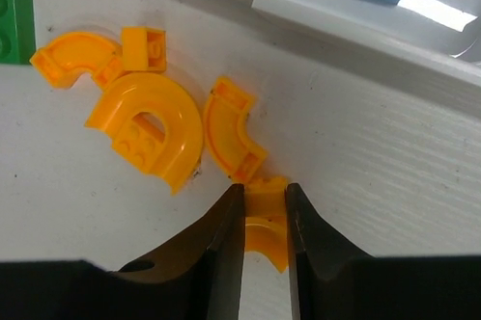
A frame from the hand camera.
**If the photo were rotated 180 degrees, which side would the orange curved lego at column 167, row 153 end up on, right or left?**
right

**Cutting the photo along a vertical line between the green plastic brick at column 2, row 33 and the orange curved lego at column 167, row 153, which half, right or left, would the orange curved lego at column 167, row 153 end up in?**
right

